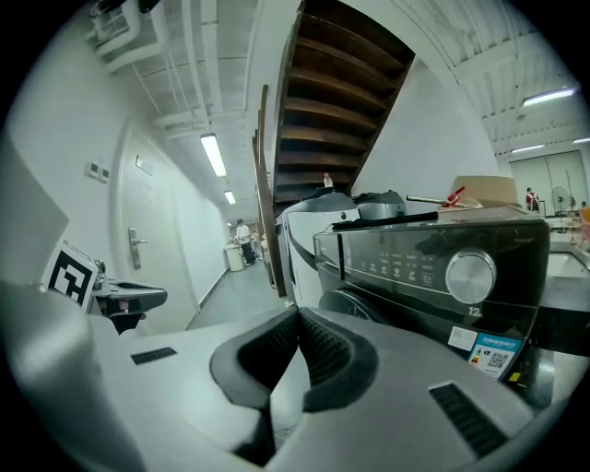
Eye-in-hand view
The scene depth at pixel (414, 301) is 18 centimeters.
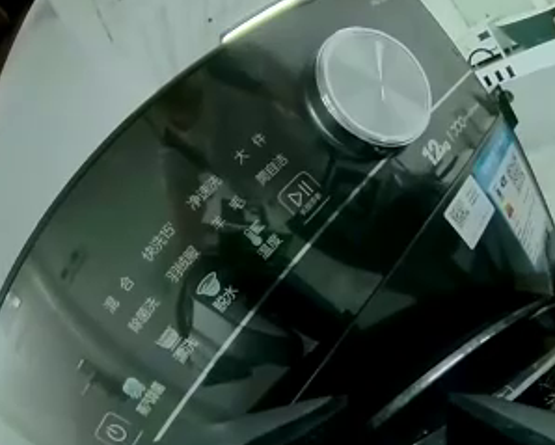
The scene depth at pixel (509, 34) is 265 centimeters.
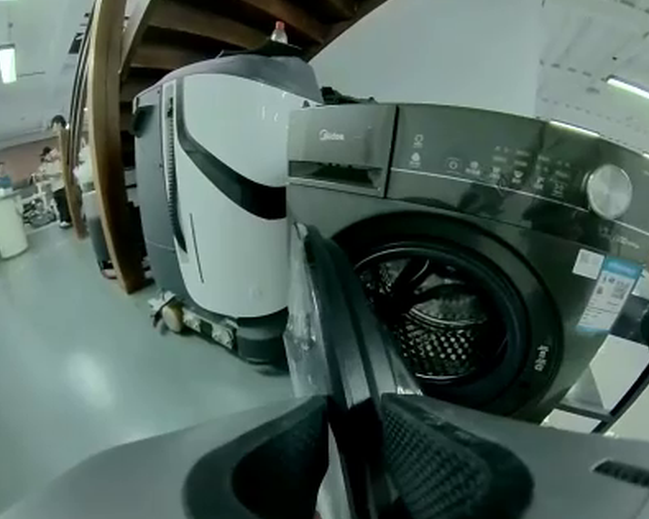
The scene depth at pixel (575, 165) is 21 centimeters.
